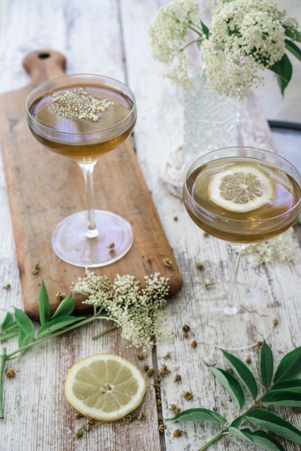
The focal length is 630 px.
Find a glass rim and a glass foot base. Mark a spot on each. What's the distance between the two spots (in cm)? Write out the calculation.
Glass rim: pixel (80, 133), depth ≈ 46.8 cm
Glass foot base: pixel (229, 321), depth ≈ 51.3 cm
Difference across the image ≈ 18.7 cm
Depth difference = 51.3 - 46.8 = 4.5 cm
Straight-line distance = sqrt(difference across the image^2 + depth difference^2) = sqrt(18.7^2 + 4.5^2) = 19.2 cm
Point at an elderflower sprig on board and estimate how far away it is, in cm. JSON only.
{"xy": [129, 304], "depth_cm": 50.8}
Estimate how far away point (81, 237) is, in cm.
56.5
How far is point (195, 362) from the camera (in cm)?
48.3
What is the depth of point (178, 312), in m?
0.517
